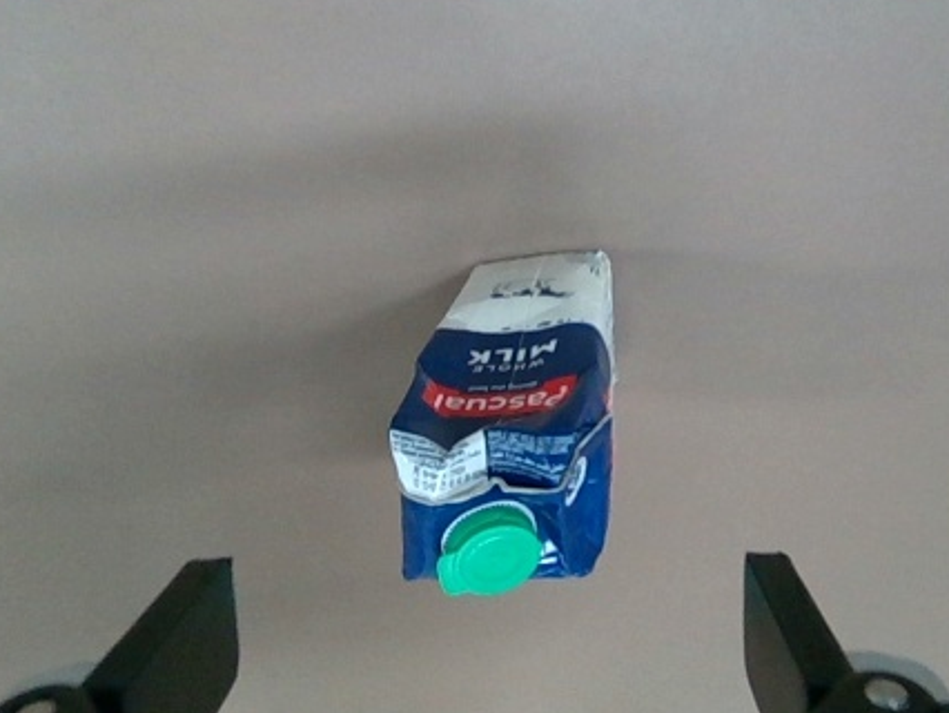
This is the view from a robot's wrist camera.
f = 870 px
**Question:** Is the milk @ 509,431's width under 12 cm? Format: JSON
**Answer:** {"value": true}

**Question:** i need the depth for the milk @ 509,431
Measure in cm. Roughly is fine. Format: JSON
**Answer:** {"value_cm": 28}

